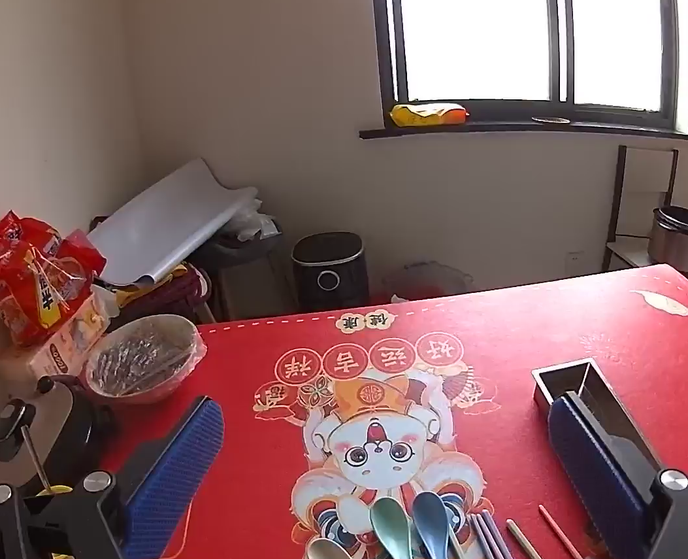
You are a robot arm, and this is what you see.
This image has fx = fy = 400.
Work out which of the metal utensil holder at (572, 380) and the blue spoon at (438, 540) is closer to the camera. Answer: The blue spoon is closer.
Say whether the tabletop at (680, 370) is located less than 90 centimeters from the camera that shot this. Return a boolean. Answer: true
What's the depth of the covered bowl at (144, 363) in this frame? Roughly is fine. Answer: It's roughly 55 centimeters from the lens.
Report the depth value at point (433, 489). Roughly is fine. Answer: Around 39 centimeters.
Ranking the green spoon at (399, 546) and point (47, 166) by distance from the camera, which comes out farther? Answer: Point (47, 166), I'd say.
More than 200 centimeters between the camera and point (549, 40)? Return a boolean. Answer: false
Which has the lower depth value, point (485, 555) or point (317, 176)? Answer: Point (485, 555) is closest.
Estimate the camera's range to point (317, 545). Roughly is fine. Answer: It's roughly 33 centimeters from the lens.
